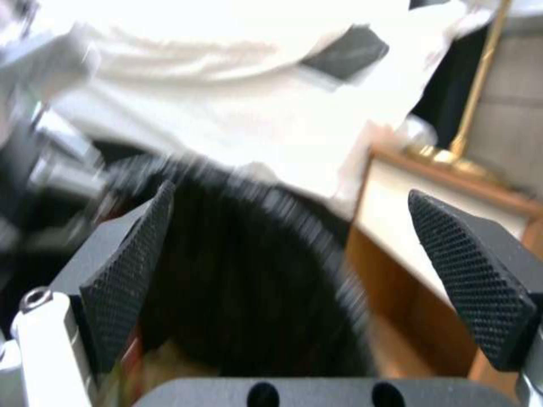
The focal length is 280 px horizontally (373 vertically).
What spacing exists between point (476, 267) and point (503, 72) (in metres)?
0.894

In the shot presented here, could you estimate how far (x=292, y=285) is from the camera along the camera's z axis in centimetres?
21.6

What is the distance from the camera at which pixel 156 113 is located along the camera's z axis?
48.4 cm

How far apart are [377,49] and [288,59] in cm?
33.4

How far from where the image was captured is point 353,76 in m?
0.793

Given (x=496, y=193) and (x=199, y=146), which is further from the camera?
(x=199, y=146)

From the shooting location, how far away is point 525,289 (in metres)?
0.067

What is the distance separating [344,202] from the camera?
27.55 inches

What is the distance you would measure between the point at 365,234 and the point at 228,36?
508mm

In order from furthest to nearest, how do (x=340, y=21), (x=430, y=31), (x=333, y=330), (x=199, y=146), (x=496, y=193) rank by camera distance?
(x=430, y=31) → (x=340, y=21) → (x=199, y=146) → (x=496, y=193) → (x=333, y=330)

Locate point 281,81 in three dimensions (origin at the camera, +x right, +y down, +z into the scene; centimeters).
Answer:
(2.2, -19.2, 57.6)

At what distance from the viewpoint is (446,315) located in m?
0.775

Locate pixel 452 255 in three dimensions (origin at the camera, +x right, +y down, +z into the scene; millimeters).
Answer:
(62, 13, 93)

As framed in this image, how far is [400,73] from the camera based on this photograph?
75.5 centimetres

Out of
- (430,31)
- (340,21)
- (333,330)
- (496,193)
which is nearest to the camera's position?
(333,330)

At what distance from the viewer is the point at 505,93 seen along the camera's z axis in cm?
71.4

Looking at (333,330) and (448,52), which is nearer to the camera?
(333,330)

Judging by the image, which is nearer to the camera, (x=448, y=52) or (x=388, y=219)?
(x=388, y=219)

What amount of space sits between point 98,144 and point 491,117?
952 millimetres

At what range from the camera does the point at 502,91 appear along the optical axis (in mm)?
723

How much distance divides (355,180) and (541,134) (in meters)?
0.437

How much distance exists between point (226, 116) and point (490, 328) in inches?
20.16

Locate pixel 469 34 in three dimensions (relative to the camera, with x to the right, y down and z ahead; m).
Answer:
(0.571, -0.365, 0.784)
